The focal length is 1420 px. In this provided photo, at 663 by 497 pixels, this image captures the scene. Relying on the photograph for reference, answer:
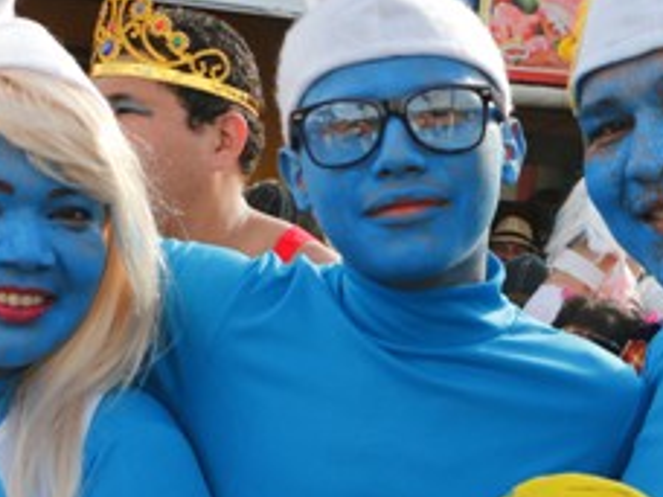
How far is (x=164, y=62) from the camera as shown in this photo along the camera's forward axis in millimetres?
3489

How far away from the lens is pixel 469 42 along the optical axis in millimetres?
1862

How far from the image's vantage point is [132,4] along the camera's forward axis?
3.53 meters

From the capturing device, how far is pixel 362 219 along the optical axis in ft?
5.71

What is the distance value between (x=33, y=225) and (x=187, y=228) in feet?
5.91

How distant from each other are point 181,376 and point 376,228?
34 cm

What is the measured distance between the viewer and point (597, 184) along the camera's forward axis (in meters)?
1.50

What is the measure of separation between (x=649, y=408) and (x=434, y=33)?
546 millimetres

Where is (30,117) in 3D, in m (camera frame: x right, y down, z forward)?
(-0.35, -0.15, 1.75)

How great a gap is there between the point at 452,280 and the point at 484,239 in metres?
0.08

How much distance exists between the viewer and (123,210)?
1.79 meters

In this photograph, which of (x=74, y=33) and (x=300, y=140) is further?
(x=74, y=33)

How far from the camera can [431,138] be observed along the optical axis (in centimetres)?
175

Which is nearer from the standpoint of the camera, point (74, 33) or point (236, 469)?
point (236, 469)

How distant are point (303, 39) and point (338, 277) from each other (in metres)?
0.31

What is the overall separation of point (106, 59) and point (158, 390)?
1784mm

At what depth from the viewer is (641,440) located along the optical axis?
1598 millimetres

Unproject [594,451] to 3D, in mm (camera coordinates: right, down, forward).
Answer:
(325, 251, 1726)

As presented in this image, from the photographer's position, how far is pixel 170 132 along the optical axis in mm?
3429

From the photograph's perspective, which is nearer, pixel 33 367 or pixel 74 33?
pixel 33 367

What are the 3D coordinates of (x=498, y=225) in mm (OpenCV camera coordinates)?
(842, -117, 7141)
